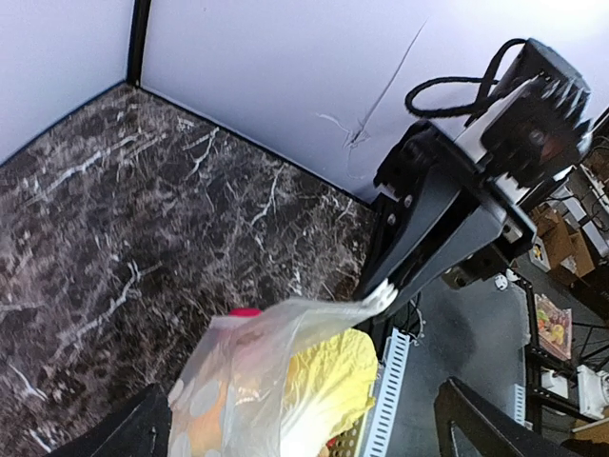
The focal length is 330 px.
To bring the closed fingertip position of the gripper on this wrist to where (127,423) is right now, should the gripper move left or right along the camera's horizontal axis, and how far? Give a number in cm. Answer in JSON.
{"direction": "left", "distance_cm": 4.7}

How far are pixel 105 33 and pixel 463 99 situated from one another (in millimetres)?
787

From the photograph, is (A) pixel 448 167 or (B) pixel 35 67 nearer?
(A) pixel 448 167

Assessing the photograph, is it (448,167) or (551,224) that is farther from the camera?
(551,224)

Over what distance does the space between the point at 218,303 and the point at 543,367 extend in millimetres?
821

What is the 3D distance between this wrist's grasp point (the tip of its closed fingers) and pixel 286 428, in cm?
20.4

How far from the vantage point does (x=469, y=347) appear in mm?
590

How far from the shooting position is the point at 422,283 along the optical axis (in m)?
0.144

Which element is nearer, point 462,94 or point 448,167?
point 448,167

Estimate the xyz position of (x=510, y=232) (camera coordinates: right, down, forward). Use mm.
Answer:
(124, 2, 162)

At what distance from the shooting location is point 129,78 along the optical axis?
73.2 centimetres

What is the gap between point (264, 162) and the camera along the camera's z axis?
2.270 ft

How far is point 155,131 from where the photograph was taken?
24.82 inches

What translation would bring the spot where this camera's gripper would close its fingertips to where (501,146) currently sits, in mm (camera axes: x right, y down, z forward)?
(89, -91, 29)

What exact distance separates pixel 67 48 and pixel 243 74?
40.0 centimetres

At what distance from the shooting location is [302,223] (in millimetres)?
627

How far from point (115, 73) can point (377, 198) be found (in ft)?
2.424

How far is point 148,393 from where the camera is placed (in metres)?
0.084

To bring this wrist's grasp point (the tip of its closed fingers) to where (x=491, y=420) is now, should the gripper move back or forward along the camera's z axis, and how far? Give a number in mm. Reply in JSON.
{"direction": "back", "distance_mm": 30}

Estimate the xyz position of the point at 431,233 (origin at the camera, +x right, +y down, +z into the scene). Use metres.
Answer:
(0.084, 0.002, 0.192)

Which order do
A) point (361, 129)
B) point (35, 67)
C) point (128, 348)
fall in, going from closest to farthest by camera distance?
point (128, 348), point (35, 67), point (361, 129)

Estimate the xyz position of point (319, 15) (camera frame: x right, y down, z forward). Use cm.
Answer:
(4.5, -41.7, 54.2)

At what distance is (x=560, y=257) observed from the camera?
2.373 metres

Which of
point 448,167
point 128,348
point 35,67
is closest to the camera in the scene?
point 448,167

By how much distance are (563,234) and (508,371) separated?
281.0cm

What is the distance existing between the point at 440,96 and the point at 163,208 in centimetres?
56.8

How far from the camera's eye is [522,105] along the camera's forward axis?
0.317 feet
